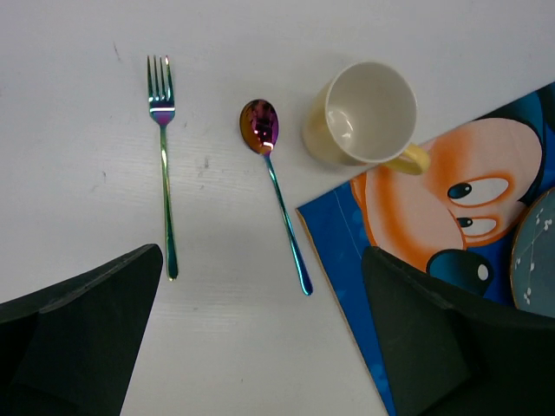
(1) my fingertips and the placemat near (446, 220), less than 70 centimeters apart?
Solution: yes
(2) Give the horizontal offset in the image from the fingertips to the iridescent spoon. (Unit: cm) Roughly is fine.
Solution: 1 centimeter to the left
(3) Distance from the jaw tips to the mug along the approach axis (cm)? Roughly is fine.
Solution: 21 centimeters
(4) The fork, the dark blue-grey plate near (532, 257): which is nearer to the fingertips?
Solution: the fork
